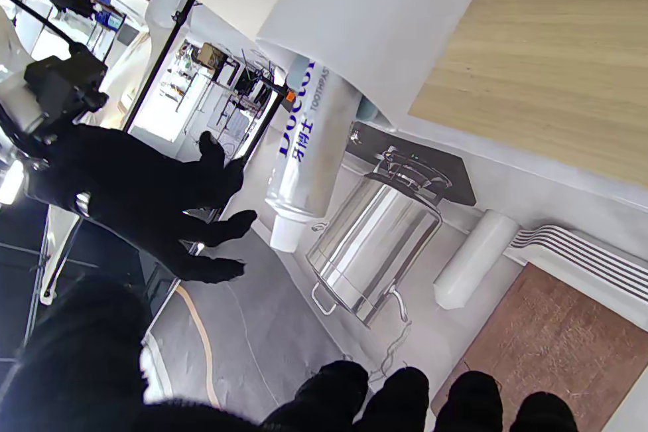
| grip width for the tube at (x=314, y=141) (inches) | 1.3 |
| the tube at (x=314, y=141) major axis length (inches) | 3.9 |
